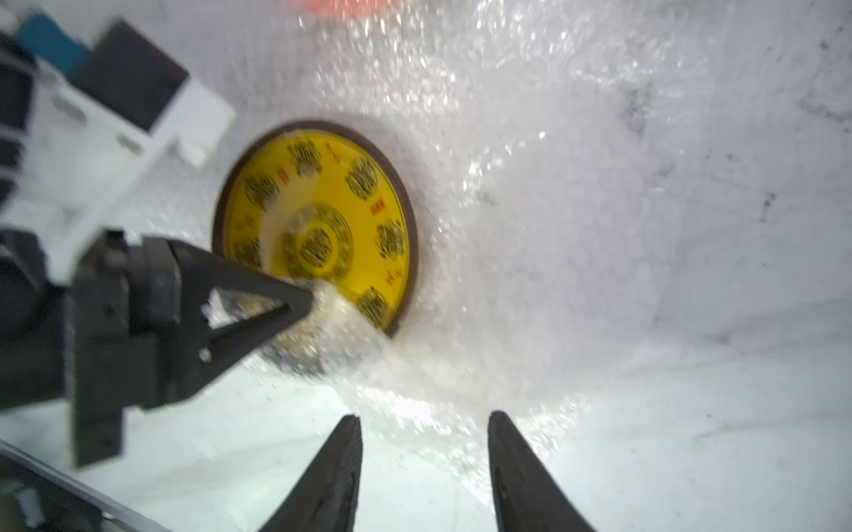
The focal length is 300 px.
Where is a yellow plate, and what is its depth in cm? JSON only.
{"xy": [315, 215], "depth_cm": 20.7}
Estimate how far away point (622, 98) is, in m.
0.15
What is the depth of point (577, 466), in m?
0.17
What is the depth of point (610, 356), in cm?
15.9
